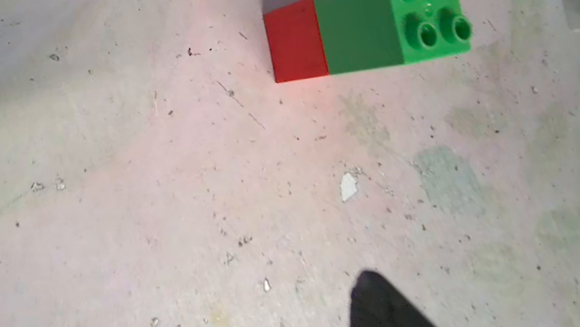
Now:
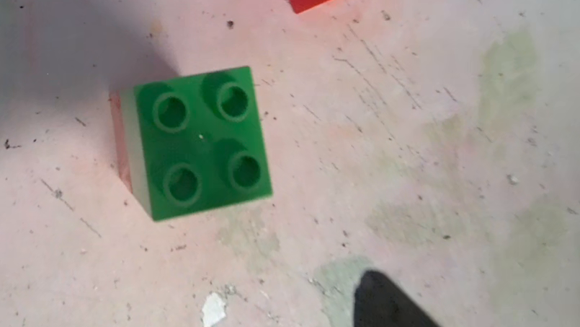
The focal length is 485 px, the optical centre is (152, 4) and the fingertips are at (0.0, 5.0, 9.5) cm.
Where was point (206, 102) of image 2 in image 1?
out of view
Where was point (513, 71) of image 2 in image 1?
[529, 10]
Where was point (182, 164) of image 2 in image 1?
[425, 22]
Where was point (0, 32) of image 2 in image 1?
out of view
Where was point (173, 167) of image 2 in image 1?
[421, 23]
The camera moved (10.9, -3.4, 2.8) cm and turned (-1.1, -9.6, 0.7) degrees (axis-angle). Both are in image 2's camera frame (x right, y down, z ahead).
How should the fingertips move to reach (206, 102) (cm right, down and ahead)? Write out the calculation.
In image 1: out of view, so can't triangulate
Estimated depth ≈ 12.5 cm
Right of the camera = (x - centre x) · depth / focal length = (206 - 152) · 12.5 / 485 = 1.4 cm
Down from the camera = (y - centre y) · depth / focal length = (102 - 4) · 12.5 / 485 = 2.5 cm
From the fingertips = (right, down, depth) - fingertips = (1.4, 2.5, 12.5) - (0.0, 5.0, 9.5) = (1.4, -2.5, 3.0) cm
Between the fingers? no
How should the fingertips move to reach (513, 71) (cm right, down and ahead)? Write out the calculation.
In image 1: (529, 10)
Lens distortion: small
Without the rotation = (529, 10) rotated by (1.1, 9.6, -0.7) degrees = (681, -5)
Shift in x = 681 - 513 = 168 px
Pixels from centre = 681 - 152 = 529 px
Depth = (focal length · move right - pixels from centre · move ahead) / shift = (485 · 10.9 - 529 · 2.8) / 168 = (5286.5 - 1481.2) / 168 = 3805.3 / 168 = 22.7 cm
Right of the camera ≈ 17.0 cm
Down from the camera ≈ 2.9 cm
From the fingertips = (right, down, depth) - fingertips = (17.0, 2.9, 22.7) - (0.0, 5.0, 9.5) = (17.0, -2.1, 13.2) cm
Between the fingers? no
